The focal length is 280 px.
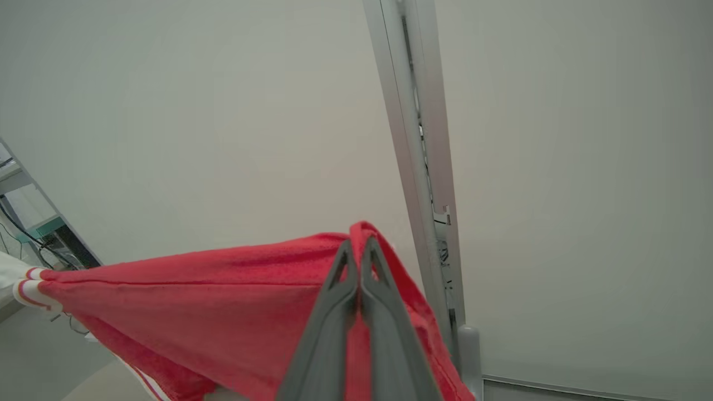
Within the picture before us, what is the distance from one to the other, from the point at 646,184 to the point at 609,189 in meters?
0.037

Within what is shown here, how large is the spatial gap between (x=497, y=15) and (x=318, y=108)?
232 millimetres

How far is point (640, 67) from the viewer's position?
25.8cm

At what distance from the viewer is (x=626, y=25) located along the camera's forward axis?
0.806 feet

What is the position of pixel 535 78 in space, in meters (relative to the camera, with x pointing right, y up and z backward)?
(0.196, 0.158, -0.295)

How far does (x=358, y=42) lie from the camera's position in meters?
0.326

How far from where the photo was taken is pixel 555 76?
0.947 feet

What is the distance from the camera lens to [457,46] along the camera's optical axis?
29.9 centimetres

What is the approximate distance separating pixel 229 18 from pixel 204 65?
0.080m

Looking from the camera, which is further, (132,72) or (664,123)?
(132,72)

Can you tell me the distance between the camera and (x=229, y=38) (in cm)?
36.2

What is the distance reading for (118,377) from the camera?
47.7 centimetres

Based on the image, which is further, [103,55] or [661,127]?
[103,55]

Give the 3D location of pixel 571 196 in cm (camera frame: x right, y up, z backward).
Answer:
(27.6, 3.4, -34.8)

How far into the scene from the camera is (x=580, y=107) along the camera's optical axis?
0.296m

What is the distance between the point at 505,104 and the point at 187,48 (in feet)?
1.434

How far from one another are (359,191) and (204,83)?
0.934 feet

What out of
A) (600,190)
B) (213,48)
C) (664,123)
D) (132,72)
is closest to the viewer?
(664,123)

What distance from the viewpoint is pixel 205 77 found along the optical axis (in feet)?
1.321

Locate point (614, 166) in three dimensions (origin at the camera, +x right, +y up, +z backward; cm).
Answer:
(30.4, 6.6, -31.3)

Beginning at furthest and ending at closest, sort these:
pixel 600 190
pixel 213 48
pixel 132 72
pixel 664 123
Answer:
pixel 132 72 > pixel 213 48 > pixel 600 190 > pixel 664 123

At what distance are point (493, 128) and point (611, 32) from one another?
0.136 m

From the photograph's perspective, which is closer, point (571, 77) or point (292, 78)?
point (571, 77)
